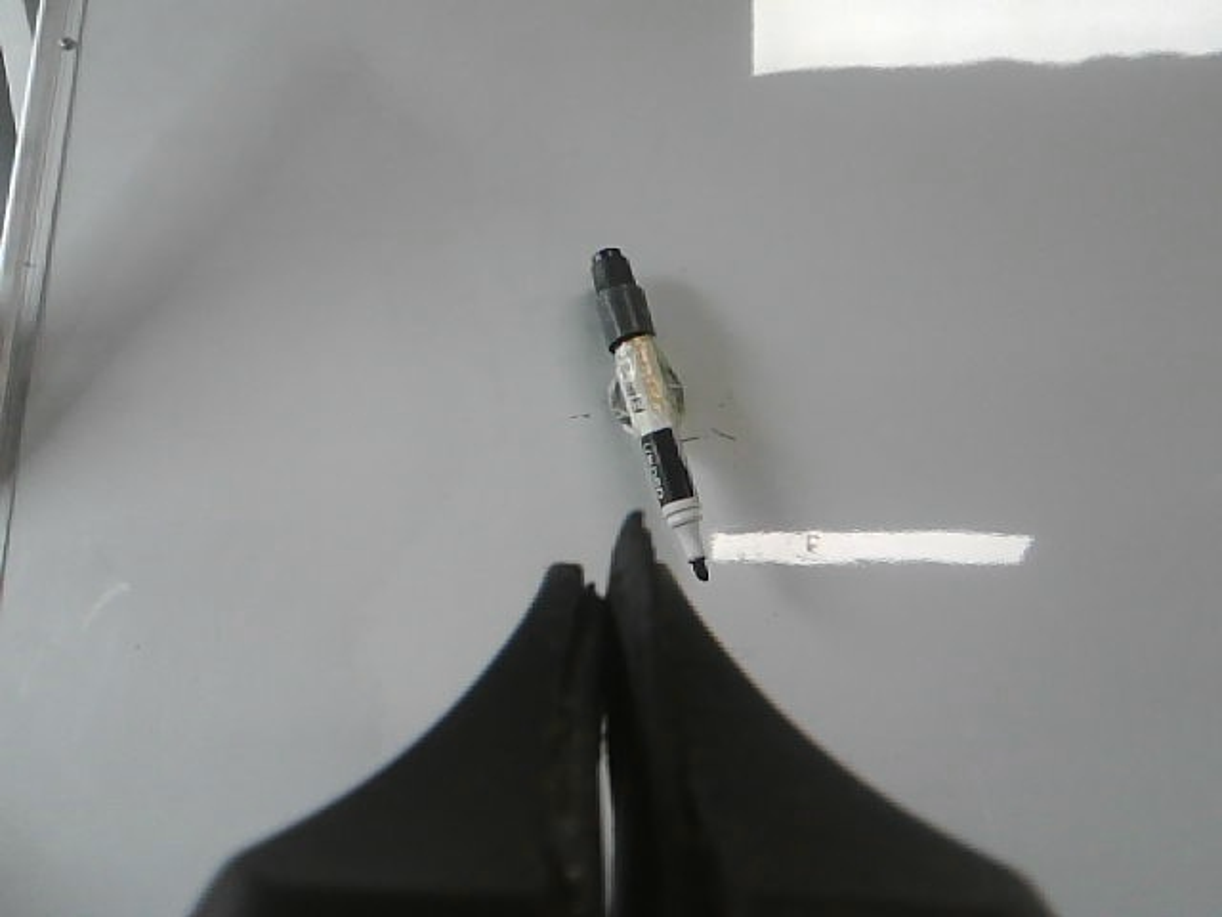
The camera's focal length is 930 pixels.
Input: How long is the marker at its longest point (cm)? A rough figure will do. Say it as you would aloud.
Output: Thirteen centimetres.
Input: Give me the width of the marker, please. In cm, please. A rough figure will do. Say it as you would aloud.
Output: Two centimetres.
